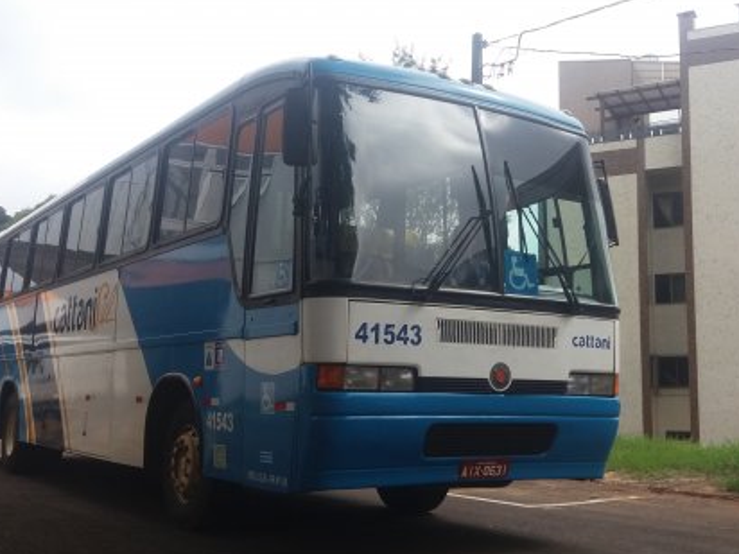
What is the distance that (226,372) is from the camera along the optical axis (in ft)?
23.0

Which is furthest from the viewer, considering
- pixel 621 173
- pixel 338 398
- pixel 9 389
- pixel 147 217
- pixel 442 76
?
pixel 621 173

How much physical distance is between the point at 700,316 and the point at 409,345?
25032 mm

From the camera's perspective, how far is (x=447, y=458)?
627cm

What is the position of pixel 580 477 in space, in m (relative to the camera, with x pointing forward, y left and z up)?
(6.82, -1.50, -1.43)

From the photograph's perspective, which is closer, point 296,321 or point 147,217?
point 296,321

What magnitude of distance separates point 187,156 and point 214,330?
1.77m

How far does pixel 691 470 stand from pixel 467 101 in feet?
26.5

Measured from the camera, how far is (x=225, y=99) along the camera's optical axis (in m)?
7.61

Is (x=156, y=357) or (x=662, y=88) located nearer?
(x=156, y=357)

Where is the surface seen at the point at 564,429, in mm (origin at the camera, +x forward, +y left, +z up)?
(6709, -1356, -1063)

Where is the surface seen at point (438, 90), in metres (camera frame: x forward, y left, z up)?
(6.80, -0.48, 1.31)

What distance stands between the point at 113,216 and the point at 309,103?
4157 millimetres

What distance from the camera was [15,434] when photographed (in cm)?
1280

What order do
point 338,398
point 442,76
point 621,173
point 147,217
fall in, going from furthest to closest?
point 621,173 > point 147,217 > point 442,76 > point 338,398

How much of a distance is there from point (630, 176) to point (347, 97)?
87.4 ft

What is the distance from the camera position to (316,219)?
6.07 meters

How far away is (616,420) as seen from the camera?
23.1 feet

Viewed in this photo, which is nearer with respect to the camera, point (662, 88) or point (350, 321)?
point (350, 321)

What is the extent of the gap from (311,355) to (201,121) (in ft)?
9.66

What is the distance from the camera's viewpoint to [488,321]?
643 cm

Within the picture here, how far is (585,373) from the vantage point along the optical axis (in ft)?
22.8

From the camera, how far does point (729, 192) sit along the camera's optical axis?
28.8 m
